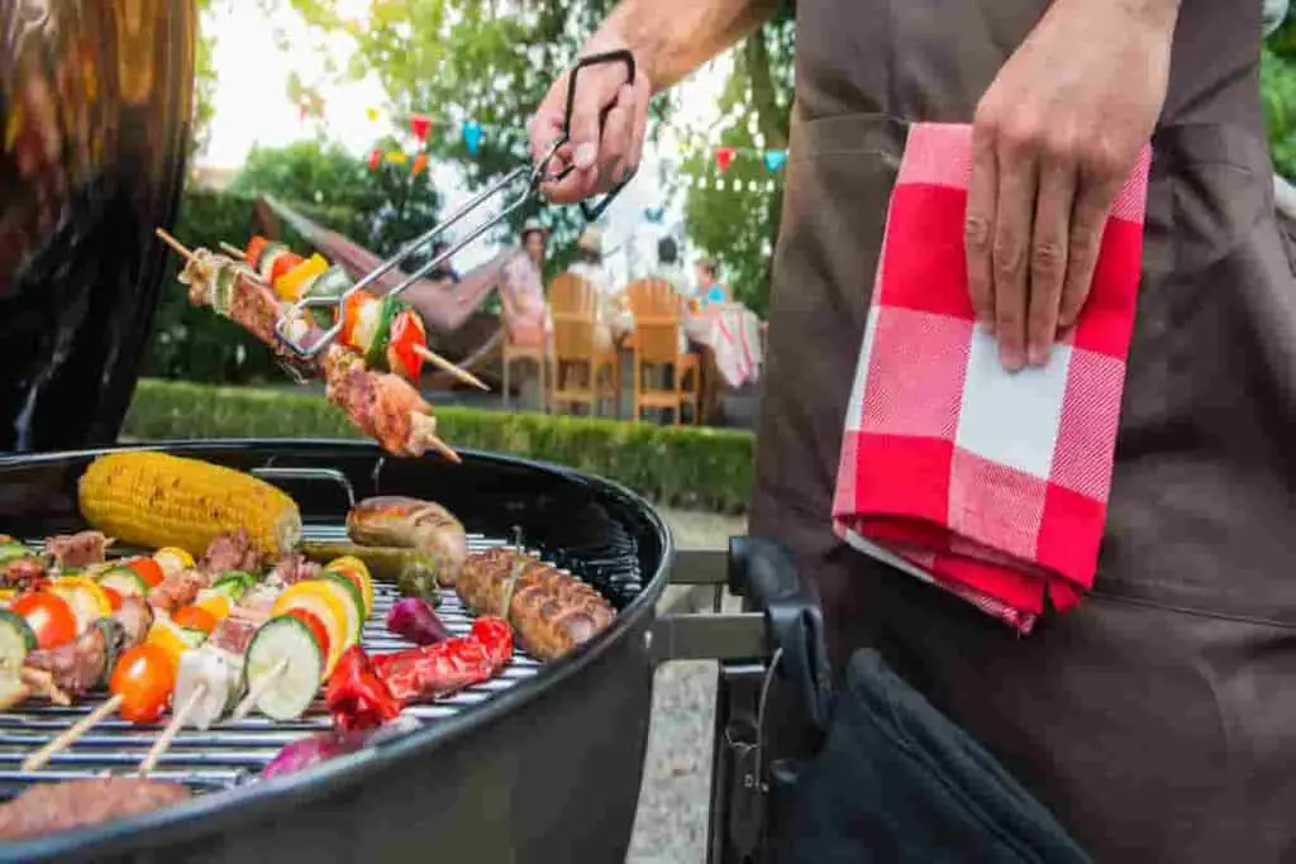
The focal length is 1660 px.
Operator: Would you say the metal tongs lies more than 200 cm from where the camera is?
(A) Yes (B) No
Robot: B
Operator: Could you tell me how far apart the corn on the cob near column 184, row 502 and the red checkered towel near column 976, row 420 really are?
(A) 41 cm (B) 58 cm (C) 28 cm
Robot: B
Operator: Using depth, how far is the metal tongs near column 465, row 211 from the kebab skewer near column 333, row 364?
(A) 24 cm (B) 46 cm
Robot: A
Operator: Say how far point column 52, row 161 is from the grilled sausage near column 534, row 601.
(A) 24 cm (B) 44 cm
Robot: B
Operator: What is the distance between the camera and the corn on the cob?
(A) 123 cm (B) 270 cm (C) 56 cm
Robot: A
